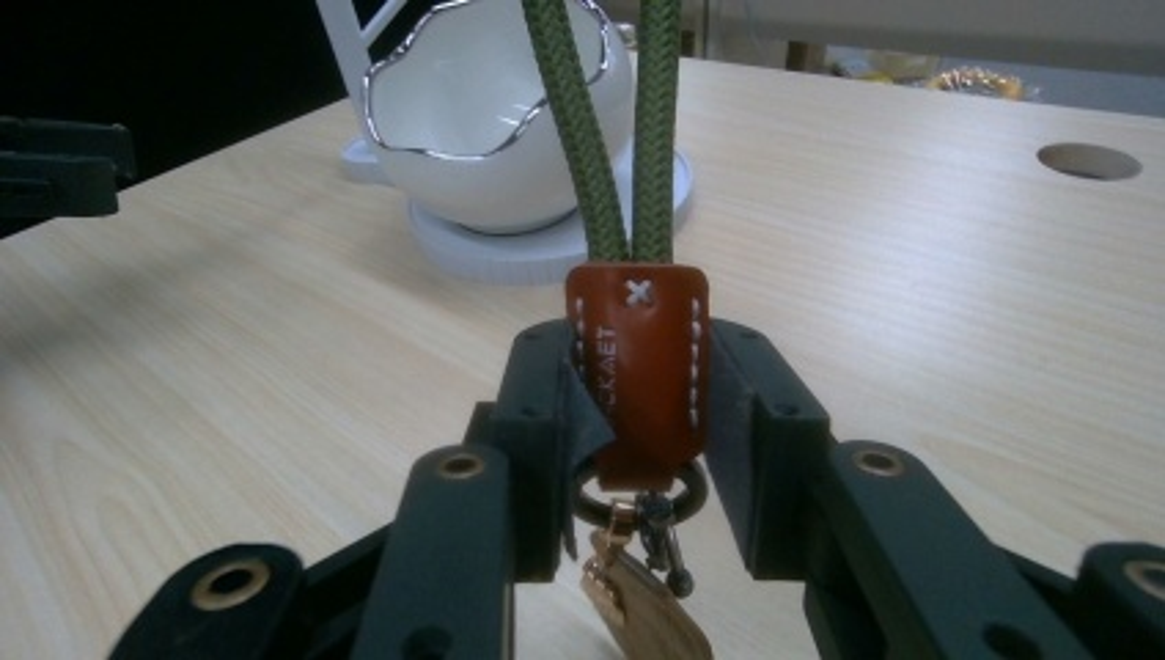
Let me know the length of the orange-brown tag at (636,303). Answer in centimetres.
That's around 3.3 centimetres.

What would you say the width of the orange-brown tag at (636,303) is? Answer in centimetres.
About 1.8 centimetres.

